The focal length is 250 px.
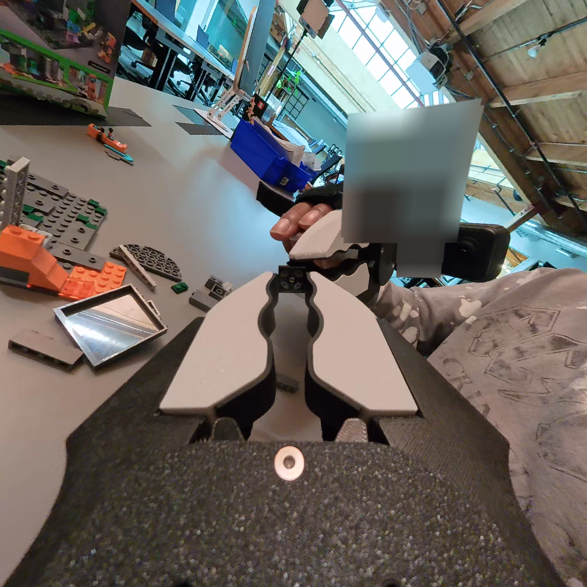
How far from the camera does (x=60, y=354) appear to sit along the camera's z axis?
14.5 centimetres

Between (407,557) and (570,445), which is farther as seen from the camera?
(570,445)

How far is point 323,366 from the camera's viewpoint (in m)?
0.07

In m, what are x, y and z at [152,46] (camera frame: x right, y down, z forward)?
(-1.658, -2.898, 2.888)

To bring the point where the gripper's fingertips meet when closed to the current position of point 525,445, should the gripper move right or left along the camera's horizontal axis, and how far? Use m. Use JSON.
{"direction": "right", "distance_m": 0.236}

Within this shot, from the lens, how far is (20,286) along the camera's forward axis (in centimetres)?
16.3

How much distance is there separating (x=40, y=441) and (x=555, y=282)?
536 mm

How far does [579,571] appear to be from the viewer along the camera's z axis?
0.647 ft

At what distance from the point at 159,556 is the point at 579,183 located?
21.627 ft

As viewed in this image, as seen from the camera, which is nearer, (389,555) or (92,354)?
(389,555)

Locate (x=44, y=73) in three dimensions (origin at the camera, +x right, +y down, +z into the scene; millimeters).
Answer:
(-304, -269, 301)

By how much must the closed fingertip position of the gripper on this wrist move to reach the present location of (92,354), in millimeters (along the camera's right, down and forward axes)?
(-126, 48, 12)

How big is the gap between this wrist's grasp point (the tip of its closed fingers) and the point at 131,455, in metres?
0.11

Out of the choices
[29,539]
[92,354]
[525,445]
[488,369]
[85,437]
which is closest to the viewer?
[29,539]

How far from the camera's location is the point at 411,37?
3.89 m

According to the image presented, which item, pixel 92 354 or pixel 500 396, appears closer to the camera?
pixel 92 354

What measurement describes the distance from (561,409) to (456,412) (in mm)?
303

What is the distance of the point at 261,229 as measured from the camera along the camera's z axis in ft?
1.68

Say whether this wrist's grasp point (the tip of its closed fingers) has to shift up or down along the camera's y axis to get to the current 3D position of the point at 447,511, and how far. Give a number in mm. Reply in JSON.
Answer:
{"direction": "down", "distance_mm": 48}

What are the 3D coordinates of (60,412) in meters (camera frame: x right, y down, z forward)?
(-0.127, 0.065, 0.135)

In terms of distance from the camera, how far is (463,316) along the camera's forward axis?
387 millimetres

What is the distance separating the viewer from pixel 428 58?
3.54 meters

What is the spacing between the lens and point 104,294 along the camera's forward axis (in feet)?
0.59

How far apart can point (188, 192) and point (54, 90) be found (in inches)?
7.32

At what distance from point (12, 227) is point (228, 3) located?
22.841 ft

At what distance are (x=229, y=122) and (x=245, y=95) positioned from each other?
0.36m

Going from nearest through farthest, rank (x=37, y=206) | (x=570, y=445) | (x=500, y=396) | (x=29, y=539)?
(x=29, y=539), (x=37, y=206), (x=570, y=445), (x=500, y=396)
